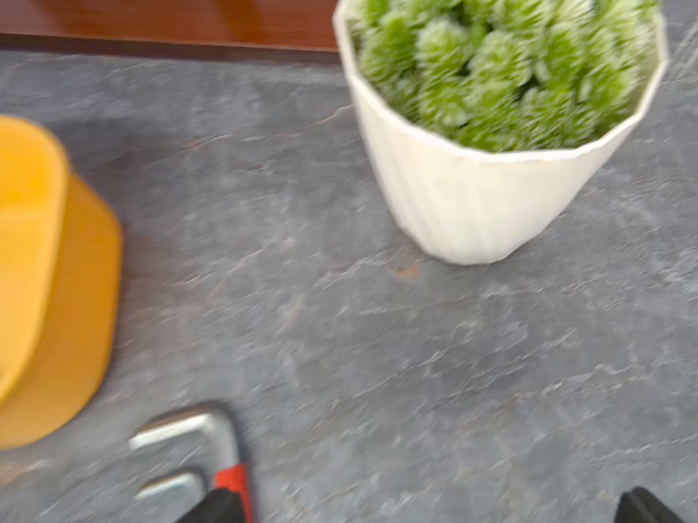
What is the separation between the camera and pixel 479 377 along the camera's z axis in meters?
0.223

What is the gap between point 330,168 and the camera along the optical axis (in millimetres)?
295

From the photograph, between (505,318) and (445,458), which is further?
(505,318)

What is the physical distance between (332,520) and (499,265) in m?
0.169

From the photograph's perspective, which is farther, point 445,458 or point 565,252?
point 565,252

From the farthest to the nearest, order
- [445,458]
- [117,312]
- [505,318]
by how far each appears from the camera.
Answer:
[117,312]
[505,318]
[445,458]

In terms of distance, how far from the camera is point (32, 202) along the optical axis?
295 mm

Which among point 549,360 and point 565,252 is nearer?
point 549,360

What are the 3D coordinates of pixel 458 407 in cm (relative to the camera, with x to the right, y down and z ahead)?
(6.3, 7.8, 21.8)

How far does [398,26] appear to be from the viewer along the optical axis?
153 millimetres

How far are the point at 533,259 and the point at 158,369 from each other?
23.5cm

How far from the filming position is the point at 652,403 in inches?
7.95

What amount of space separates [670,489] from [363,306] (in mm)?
199

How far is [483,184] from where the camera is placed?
149mm

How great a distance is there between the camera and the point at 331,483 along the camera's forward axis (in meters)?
0.212

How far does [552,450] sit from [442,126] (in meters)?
0.172

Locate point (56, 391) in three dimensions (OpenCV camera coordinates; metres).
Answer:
(-0.134, 0.058, 0.214)

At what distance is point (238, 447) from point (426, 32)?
207mm

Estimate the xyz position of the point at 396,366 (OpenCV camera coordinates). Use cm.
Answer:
(2.9, 5.8, 23.2)

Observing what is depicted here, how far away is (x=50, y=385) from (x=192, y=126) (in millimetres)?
185

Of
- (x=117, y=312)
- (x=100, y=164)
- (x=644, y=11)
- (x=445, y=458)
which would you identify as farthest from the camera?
(x=100, y=164)

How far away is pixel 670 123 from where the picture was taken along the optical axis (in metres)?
0.277

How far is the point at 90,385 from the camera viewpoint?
234 mm
